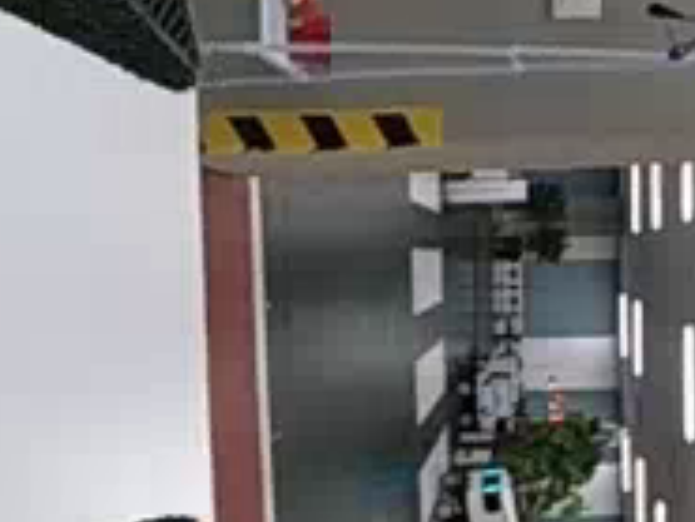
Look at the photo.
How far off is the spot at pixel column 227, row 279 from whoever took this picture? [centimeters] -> 294.0 centimeters
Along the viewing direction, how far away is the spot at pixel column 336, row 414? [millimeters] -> 4265 millimeters
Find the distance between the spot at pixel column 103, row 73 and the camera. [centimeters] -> 51.0 centimeters
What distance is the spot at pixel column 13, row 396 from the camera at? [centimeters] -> 41.9 centimeters
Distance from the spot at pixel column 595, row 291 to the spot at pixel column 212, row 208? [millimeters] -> 9176 millimeters
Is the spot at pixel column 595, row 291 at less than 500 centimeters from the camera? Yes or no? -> no
